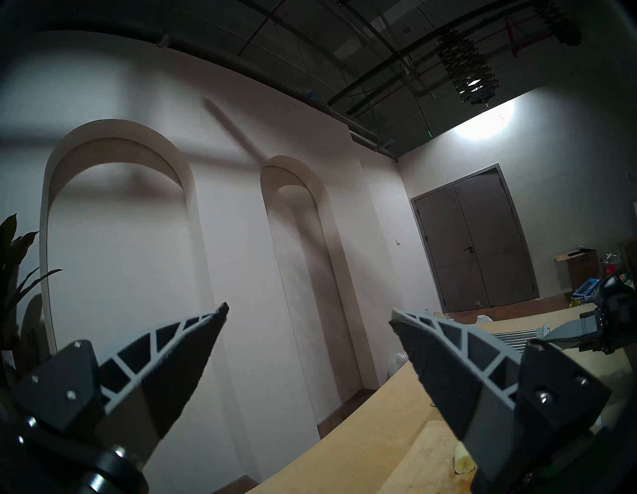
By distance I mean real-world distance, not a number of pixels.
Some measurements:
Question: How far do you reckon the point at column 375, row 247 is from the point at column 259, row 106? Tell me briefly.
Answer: Around 1.87 m, point to point.

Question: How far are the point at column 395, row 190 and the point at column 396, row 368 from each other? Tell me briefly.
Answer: Looks like 3.05 m.

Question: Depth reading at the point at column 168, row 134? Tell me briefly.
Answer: 1.39 m.

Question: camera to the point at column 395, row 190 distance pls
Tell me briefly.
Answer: About 4.30 m from the camera.

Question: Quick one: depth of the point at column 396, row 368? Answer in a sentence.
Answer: I'd estimate 2.32 m.

